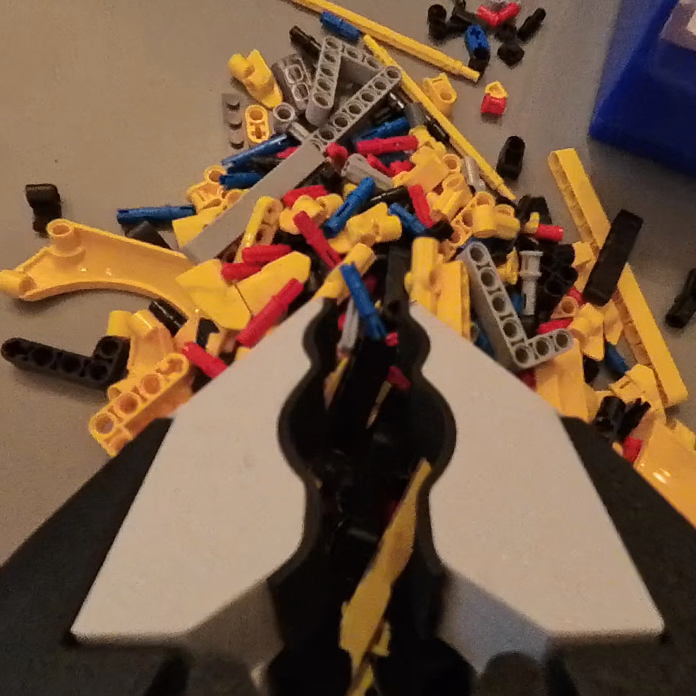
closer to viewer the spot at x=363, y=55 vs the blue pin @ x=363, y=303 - the blue pin @ x=363, y=303
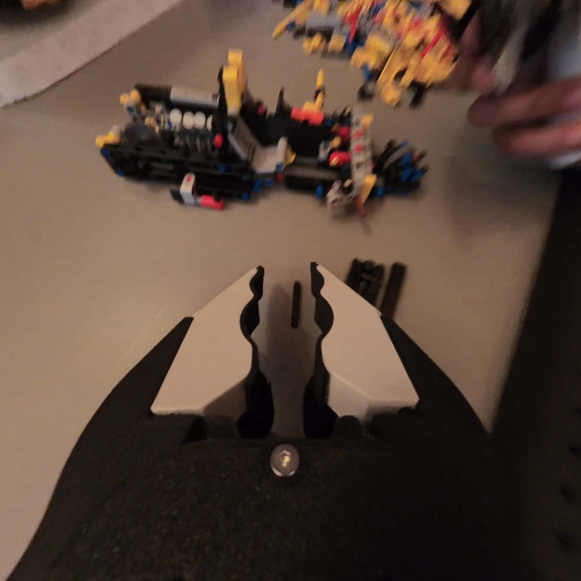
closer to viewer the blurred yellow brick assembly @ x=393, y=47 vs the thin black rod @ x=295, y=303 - the thin black rod
